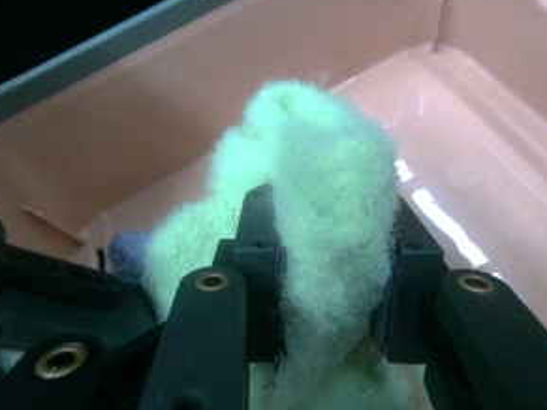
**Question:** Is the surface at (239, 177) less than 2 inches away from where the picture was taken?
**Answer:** Nope

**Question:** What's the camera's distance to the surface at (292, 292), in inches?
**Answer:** 3.1

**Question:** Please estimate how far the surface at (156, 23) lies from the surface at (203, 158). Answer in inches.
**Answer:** 3.2

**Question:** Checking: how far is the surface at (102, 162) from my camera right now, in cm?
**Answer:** 20.2

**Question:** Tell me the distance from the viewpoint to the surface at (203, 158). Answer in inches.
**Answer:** 9.0

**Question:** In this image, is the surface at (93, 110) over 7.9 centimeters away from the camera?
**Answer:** Yep

